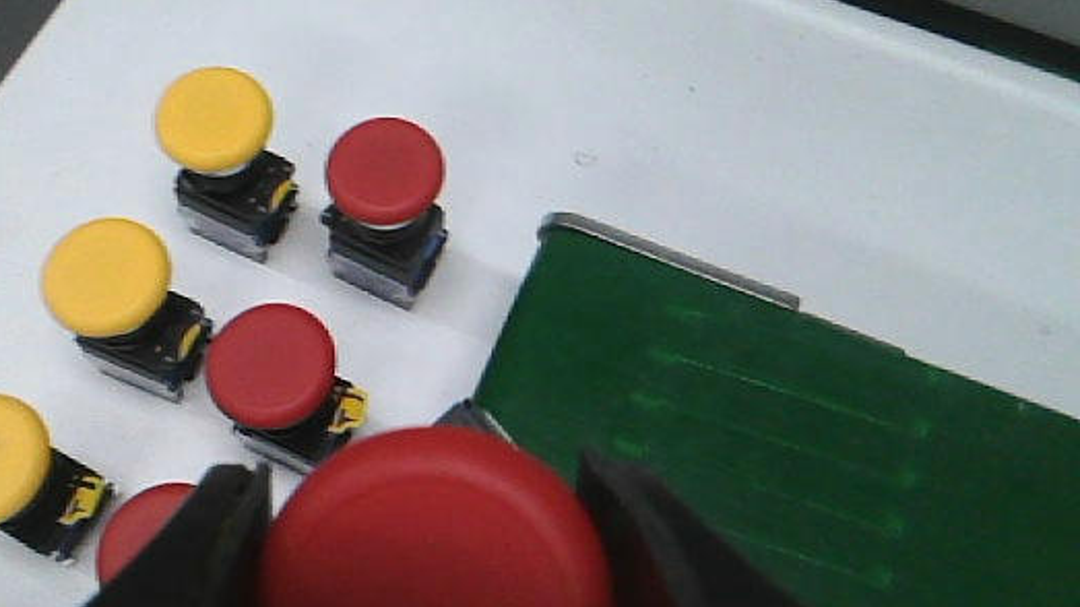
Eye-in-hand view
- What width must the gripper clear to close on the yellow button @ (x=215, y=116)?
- About 3.7 centimetres
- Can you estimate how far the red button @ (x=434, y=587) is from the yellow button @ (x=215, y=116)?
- About 24.9 centimetres
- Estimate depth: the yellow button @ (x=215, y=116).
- About 32.4 centimetres
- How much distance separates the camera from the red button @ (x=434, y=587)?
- About 10.0 centimetres
